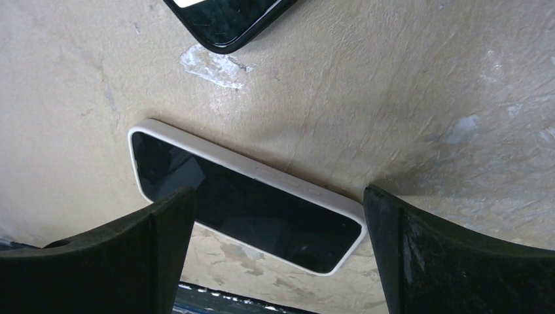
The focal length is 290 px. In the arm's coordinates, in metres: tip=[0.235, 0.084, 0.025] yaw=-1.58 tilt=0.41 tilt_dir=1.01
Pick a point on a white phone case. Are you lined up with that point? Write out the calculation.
White phone case: pixel (216, 154)
Spot straight below the gripper: (285, 179)
Error right in the image ≈ -0.041 m
Error up in the image ≈ 0.008 m
Image right, in the arm's axes = (cos(yaw), sin(yaw)) = (cos(-1.58), sin(-1.58)) = (-0.009, -1.000)
Image up, in the arm's axes = (-sin(yaw), cos(yaw)) = (1.000, -0.009)
Move = error right × image right + error up × image up = -0.041 × (-0.009, -1.000) + 0.008 × (1.000, -0.009) = (0.008, 0.041) m
Goal = tip + move = (0.235, 0.084) + (0.008, 0.041) = (0.243, 0.125) m
Distance to move = √(0.008² + 0.041²) = 0.042 m
Lined up (within 0.02 m)? 0.042 ≥ 0.02, so no
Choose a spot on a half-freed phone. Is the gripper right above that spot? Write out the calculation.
Half-freed phone: pixel (299, 222)
Spot straight below the gripper: (285, 179)
Error right in the image ≈ 0.010 m
Error up in the image ≈ -0.029 m
Image right, in the arm's axes = (cos(yaw), sin(yaw)) = (cos(-1.58), sin(-1.58)) = (-0.009, -1.000)
Image up, in the arm's axes = (-sin(yaw), cos(yaw)) = (1.000, -0.009)
Move = error right × image right + error up × image up = 0.010 × (-0.009, -1.000) + (-0.029) × (1.000, -0.009) = (-0.029, -0.010) m
Goal = tip + move = (0.235, 0.084) + (-0.029, -0.010) = (0.206, 0.074) m
Distance to move = √((-0.029)² + (-0.010)²) = 0.031 m
Lined up (within 0.02 m)? 0.031 ≥ 0.02, so no
